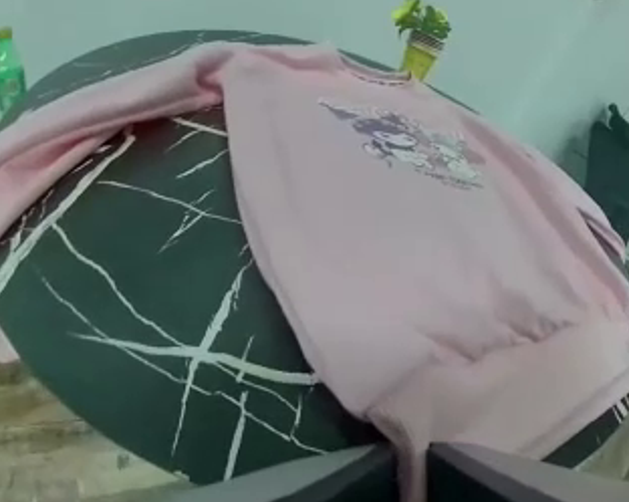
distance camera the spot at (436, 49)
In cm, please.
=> ~51.7 cm
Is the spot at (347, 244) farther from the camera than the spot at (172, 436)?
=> yes
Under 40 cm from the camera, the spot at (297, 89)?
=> yes
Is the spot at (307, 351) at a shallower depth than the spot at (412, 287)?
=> yes
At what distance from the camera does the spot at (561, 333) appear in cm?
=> ~15.2 cm
